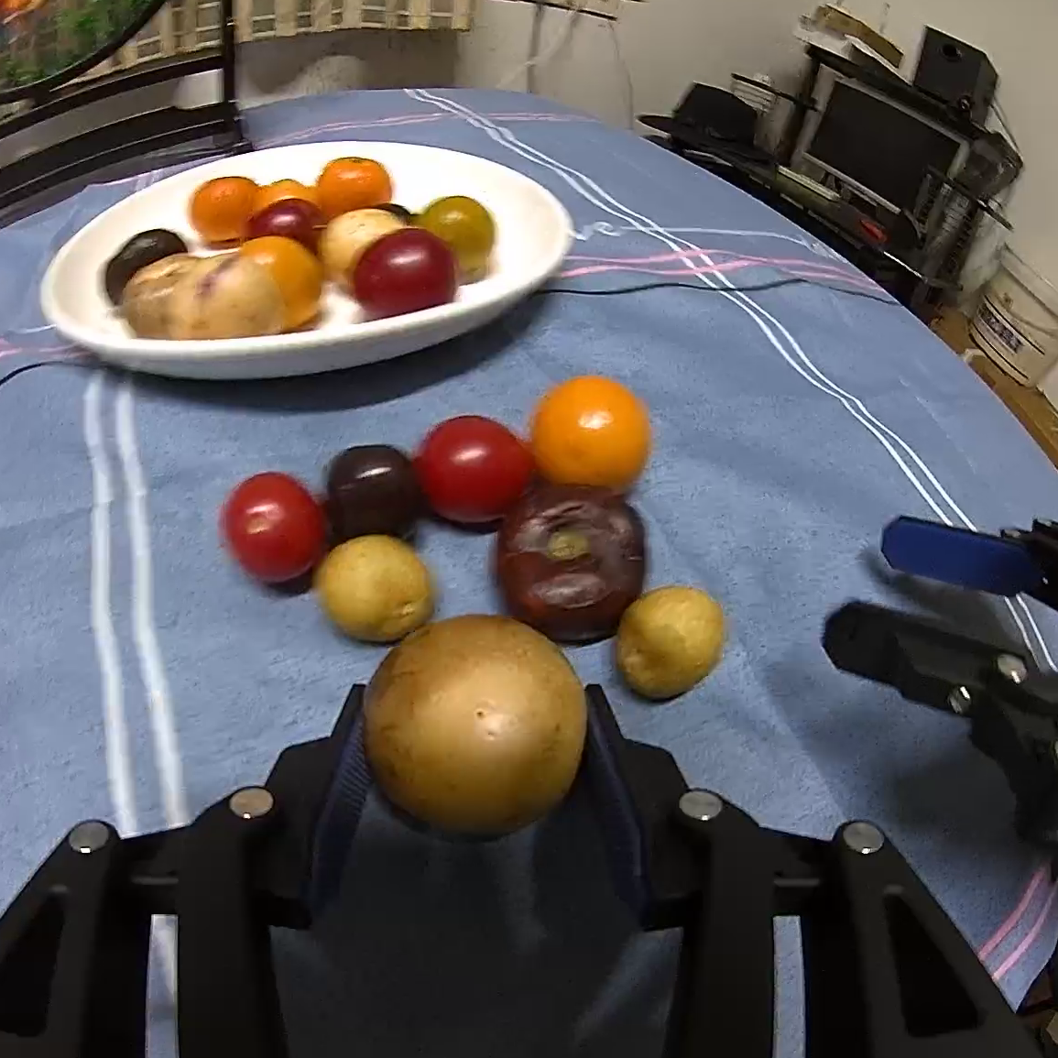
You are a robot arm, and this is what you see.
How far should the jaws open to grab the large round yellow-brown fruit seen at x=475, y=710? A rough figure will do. The large round yellow-brown fruit seen at x=475, y=710 is roughly 4 cm across.
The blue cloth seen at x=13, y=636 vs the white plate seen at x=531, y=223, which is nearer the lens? Between the blue cloth seen at x=13, y=636 and the white plate seen at x=531, y=223, the lens is nearest to the blue cloth.
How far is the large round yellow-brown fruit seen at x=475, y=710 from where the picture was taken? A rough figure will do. From where the picture was taken, the large round yellow-brown fruit seen at x=475, y=710 is about 10 cm away.
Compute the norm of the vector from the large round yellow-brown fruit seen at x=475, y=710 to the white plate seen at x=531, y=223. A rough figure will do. Going straight from the large round yellow-brown fruit seen at x=475, y=710 to the white plate seen at x=531, y=223 covers 25 cm.
